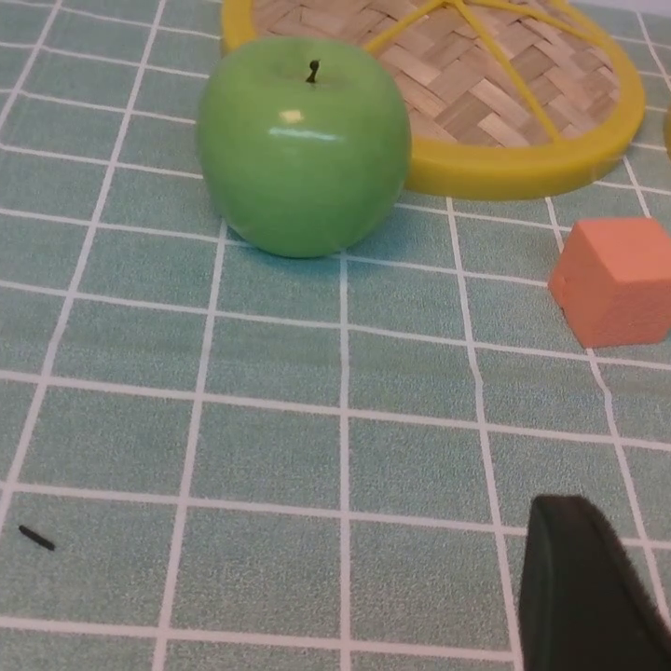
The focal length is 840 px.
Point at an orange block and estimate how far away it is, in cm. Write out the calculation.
Pixel: (625, 278)
Opposite edges: (619, 218), (628, 344)
Apparent size = √((628 - 619)² + (344 - 218)²) = 126 px
Actual size ≈ 4.9 cm
Depth = focal length · actual size / apparent size = 840 · 4.9 / 126 = 32.7 cm
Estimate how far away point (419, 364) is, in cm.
30.6
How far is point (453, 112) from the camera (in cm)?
38.8
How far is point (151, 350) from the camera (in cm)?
28.6
